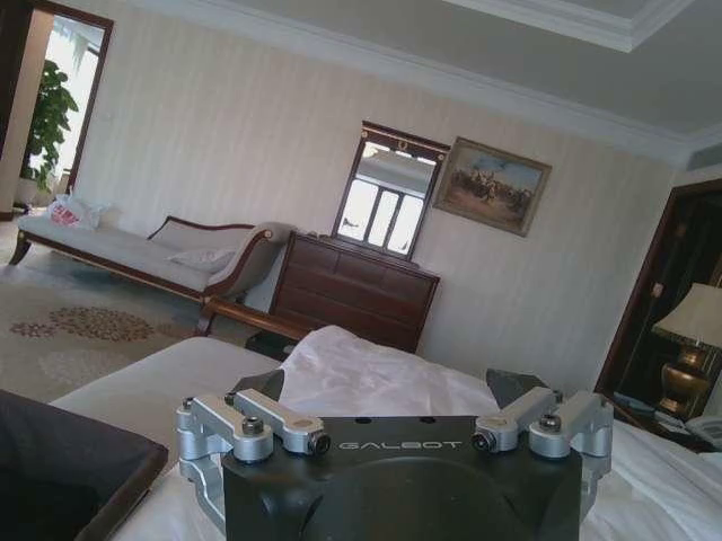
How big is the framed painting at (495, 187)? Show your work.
Actual size ≈ 77.3 cm
Opposite edges: (445, 171), (538, 201)
Apparent size = √((538 − 445)² + (201 − 171)²) = 98 px
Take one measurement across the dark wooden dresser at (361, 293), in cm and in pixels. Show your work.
Actual size ≈ 110.7 cm
Opposite edges: (280, 271), (427, 312)
Apparent size = √((427 − 280)² + (312 − 271)²) = 153 px
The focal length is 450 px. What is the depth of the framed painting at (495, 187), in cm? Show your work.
Distance = focal length × actual size / apparent size = 450 × 77.3 / 98 = 354.9 cm
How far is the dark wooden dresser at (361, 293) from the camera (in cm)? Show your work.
Distance = focal length × actual size / apparent size = 450 × 110.7 / 153 = 325.6 cm
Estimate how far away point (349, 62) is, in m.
3.526
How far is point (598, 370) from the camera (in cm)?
354.3
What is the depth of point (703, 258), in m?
3.101
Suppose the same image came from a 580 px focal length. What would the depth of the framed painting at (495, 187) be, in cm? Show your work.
Distance = focal length × actual size / apparent size = 580 × 77.3 / 98 = 457.5 cm
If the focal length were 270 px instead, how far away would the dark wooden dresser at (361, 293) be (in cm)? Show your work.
Distance = focal length × actual size / apparent size = 270 × 110.7 / 153 = 195.4 cm
